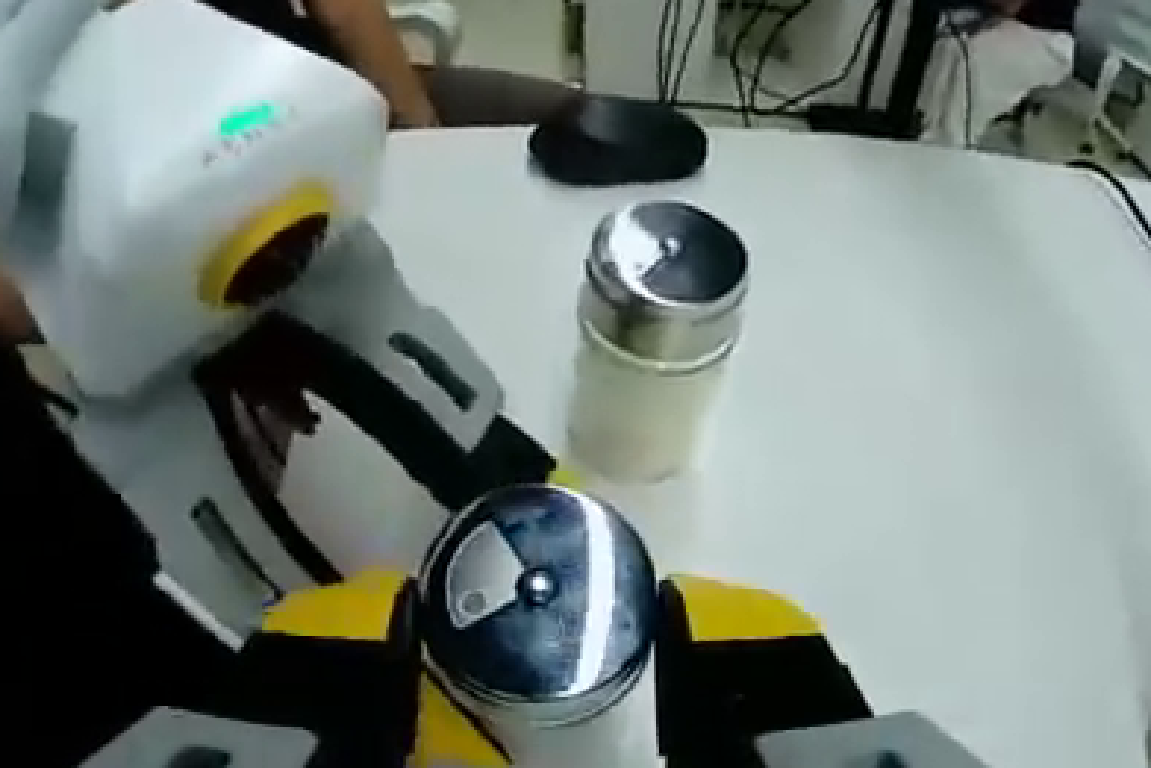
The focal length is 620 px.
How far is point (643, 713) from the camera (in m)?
0.153
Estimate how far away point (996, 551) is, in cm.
17.7
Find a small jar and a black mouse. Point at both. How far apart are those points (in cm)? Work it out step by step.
Small jar: at (666, 269), depth ~ 15.8 cm
Black mouse: at (607, 142), depth ~ 33.5 cm
Gap across the image ~ 8.1 cm
Depth gap = 33.5 - 15.8 = 17.7 cm
Straight-line distance = sqrt(gap across the image**2 + depth gap**2) = sqrt(8.1**2 + 17.7**2) = 19.5 cm
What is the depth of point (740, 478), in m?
0.211
